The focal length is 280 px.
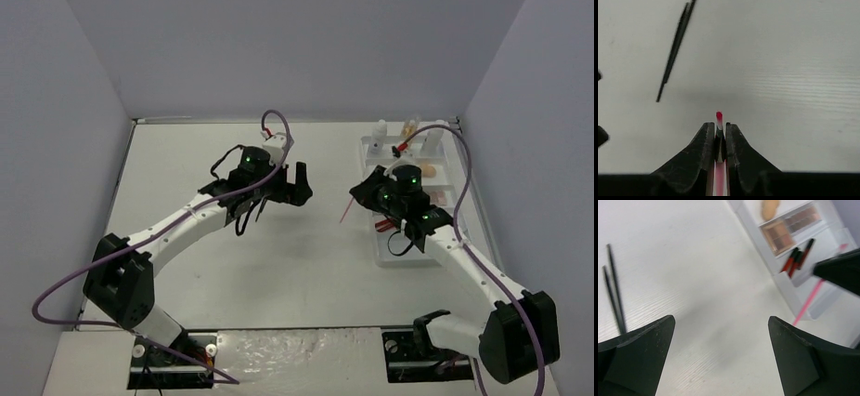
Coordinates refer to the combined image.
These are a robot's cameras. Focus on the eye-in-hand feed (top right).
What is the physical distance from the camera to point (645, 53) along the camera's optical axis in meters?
0.458

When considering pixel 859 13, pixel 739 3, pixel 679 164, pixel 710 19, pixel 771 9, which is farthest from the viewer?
pixel 710 19

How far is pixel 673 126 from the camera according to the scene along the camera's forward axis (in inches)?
16.05

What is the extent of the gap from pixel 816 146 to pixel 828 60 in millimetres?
90

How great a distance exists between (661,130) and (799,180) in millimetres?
404

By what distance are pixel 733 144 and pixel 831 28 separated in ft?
0.768

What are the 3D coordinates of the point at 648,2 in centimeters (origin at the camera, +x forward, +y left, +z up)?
(46.6, 13.9, 16.5)

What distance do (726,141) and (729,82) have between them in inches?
9.71

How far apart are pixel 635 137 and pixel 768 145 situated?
242 millimetres

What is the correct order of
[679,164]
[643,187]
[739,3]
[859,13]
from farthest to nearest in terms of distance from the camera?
1. [739,3]
2. [859,13]
3. [679,164]
4. [643,187]

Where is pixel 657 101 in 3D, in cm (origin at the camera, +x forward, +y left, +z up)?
(43.2, 11.3, -0.5)

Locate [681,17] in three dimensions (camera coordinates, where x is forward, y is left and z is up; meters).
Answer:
(0.417, 0.073, 0.123)

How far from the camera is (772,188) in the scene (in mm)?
40

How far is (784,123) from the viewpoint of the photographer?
1.028ft

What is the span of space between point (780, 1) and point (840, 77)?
11.6cm

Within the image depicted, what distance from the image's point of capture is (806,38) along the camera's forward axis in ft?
1.005

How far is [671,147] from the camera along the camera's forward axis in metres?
0.406

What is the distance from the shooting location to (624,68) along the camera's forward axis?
487mm

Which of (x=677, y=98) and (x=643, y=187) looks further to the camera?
(x=677, y=98)

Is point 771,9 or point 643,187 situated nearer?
point 643,187

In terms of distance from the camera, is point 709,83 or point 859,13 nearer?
point 859,13

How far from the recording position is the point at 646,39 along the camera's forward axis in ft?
1.508

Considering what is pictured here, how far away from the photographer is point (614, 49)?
51.1cm
